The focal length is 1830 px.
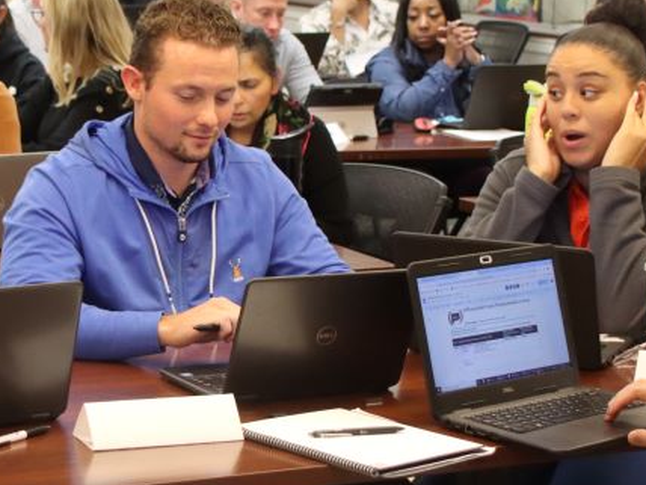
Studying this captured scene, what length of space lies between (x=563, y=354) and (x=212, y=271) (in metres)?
0.69

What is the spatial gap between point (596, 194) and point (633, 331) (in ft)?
0.85

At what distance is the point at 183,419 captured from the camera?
2639mm

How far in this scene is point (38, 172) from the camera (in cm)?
331

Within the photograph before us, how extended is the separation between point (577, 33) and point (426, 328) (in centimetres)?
95

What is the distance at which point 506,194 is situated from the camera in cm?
356

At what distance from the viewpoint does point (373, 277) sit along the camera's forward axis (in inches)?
113

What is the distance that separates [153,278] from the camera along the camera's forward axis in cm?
330

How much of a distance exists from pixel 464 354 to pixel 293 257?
2.18ft

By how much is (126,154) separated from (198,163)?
13cm

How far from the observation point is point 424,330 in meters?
2.80

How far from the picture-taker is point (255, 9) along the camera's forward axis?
7003 millimetres

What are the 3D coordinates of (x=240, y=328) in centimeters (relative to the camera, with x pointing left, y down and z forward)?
(12, 13, 277)

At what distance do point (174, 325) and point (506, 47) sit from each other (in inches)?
236

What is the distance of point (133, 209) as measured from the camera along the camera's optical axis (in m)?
3.29

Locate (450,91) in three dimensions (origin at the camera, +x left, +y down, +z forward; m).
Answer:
(-0.49, -0.59, 7.20)

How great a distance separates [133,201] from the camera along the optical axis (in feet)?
10.8

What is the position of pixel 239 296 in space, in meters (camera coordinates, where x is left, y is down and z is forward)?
(0.16, 0.10, 3.39)
